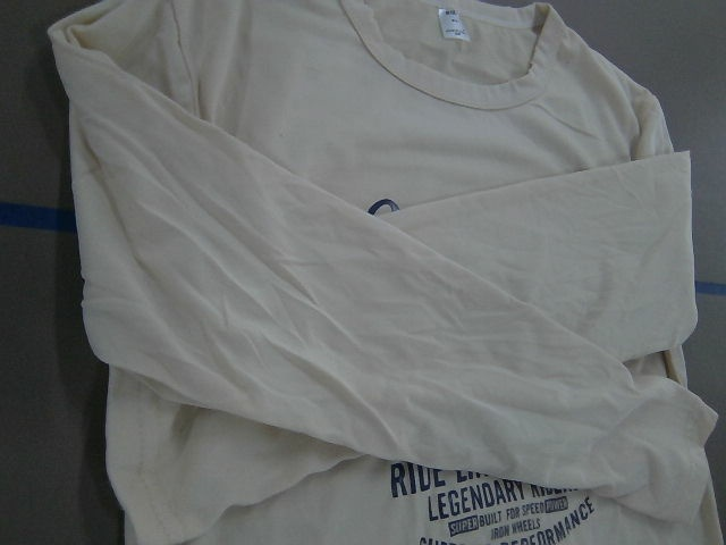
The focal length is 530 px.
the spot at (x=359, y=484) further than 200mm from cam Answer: yes
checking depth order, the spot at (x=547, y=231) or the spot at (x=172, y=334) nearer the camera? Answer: the spot at (x=172, y=334)
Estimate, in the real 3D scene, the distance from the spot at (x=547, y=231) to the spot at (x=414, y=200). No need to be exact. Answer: 105mm
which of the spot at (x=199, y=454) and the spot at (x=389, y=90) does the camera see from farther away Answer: the spot at (x=389, y=90)
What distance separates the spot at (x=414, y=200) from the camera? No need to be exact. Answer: 318mm
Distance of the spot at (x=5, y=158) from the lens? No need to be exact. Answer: 226mm
